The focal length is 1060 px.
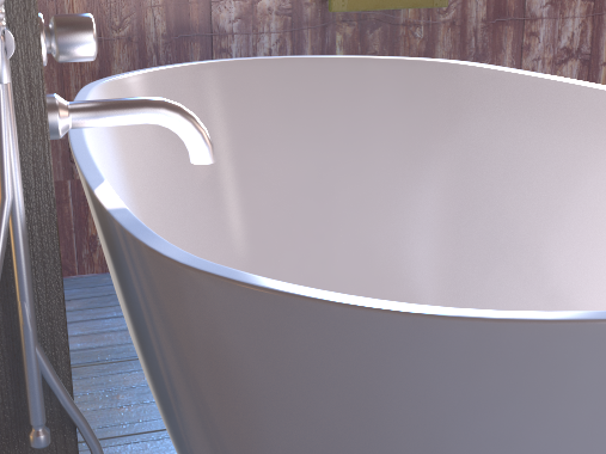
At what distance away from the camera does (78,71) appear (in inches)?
119

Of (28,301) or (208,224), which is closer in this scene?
(28,301)

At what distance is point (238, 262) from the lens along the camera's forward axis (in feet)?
8.89

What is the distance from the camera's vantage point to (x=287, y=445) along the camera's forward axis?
1196mm

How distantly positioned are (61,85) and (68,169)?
242 mm

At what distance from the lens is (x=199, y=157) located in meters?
1.46

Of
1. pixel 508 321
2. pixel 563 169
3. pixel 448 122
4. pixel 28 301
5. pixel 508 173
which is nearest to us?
pixel 508 321

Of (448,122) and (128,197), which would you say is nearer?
(128,197)

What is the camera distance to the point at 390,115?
9.10 ft

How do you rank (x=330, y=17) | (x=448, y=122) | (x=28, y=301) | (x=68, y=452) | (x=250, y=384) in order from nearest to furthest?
1. (x=250, y=384)
2. (x=28, y=301)
3. (x=68, y=452)
4. (x=448, y=122)
5. (x=330, y=17)

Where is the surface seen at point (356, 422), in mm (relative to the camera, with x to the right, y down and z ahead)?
(57, 207, 1115)

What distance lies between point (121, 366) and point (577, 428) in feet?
5.30

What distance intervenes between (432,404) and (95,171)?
74 centimetres

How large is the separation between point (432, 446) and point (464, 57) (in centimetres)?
241

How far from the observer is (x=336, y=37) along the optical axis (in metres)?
3.22

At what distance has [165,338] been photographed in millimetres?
1313

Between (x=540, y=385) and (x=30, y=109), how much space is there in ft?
2.21

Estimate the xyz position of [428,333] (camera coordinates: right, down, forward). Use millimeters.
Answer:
(120, 102, 1011)

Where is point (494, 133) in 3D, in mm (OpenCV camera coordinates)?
(454, -222, 2555)

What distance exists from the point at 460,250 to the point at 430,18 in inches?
38.1

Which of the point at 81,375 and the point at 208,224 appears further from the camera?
the point at 208,224

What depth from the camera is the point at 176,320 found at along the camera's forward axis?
1240mm

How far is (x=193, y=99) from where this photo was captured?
2.73 meters
